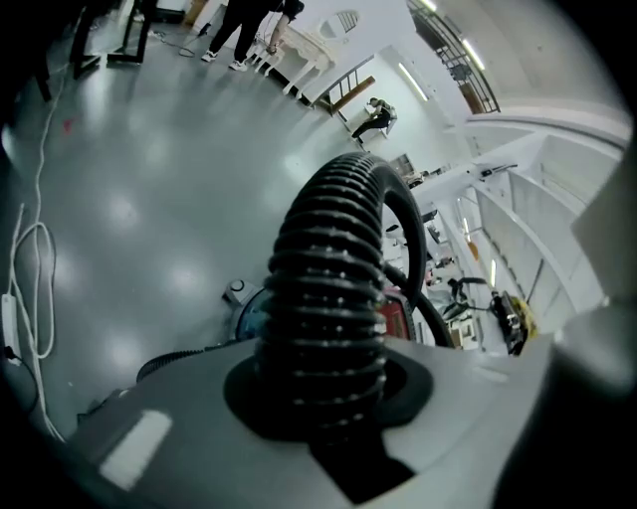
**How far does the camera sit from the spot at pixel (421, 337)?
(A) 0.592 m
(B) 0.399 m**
A

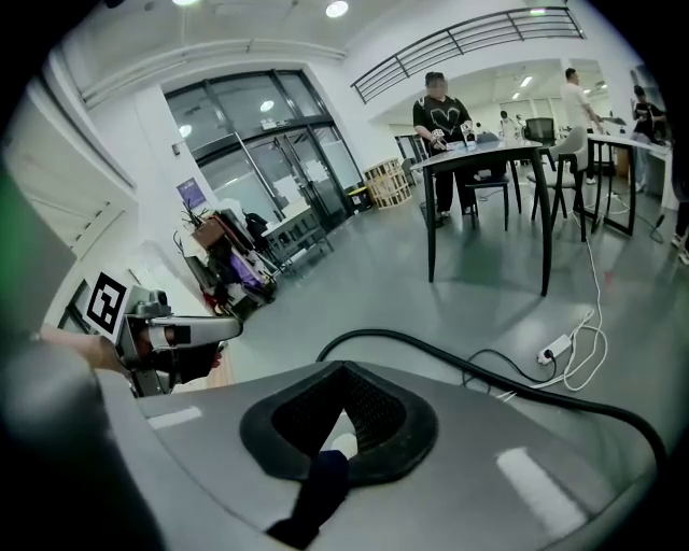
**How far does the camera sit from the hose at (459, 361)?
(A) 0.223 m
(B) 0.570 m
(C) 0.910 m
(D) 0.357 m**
B

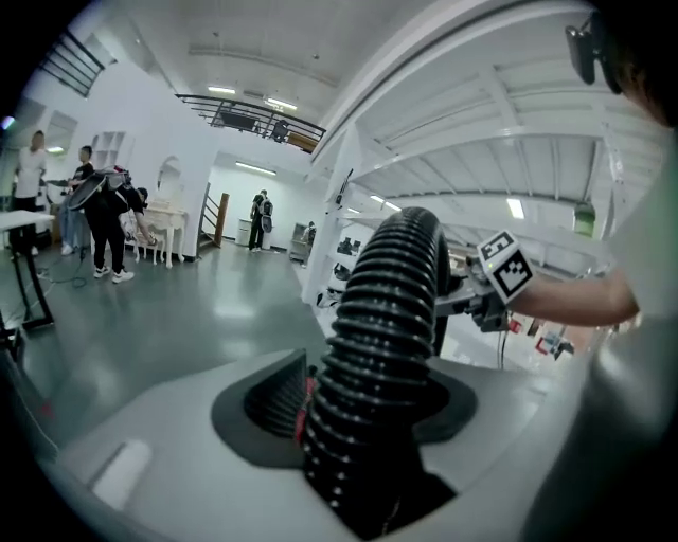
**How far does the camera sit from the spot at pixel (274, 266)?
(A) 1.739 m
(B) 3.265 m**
B

